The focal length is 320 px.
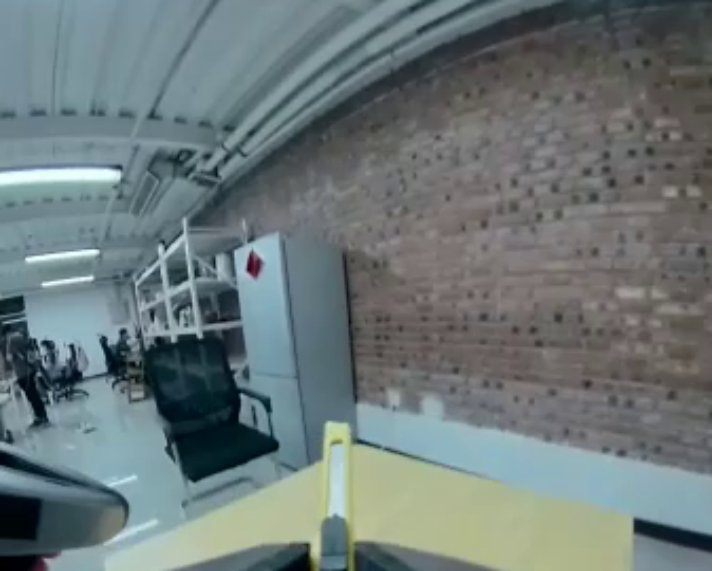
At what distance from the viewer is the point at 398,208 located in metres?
1.935

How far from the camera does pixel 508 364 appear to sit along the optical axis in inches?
58.33

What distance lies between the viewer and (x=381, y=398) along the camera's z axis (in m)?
2.023

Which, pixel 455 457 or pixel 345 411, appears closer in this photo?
pixel 455 457

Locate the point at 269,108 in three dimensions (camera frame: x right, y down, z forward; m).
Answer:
(-0.554, -1.214, 2.110)

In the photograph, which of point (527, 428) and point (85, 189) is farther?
point (85, 189)

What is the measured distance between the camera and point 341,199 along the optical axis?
224.3 centimetres

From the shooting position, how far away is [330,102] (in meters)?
2.232

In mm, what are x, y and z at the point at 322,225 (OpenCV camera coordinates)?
(-241, -442, 2376)

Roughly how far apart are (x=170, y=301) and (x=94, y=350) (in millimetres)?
2884

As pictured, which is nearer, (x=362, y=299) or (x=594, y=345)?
(x=594, y=345)

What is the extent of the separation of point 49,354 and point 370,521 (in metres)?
6.071

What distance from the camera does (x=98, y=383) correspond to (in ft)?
14.337

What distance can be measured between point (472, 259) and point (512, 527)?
1.421m

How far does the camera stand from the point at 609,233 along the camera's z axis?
1209 millimetres

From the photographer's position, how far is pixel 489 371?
5.088 ft

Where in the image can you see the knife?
(332, 510)

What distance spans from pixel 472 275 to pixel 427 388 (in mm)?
688
